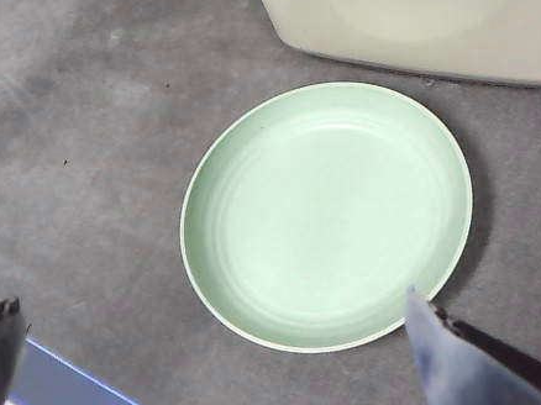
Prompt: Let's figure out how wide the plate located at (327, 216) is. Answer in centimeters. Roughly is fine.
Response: I'd say 19 centimeters.

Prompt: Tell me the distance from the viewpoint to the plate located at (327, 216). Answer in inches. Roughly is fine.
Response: Approximately 15 inches.

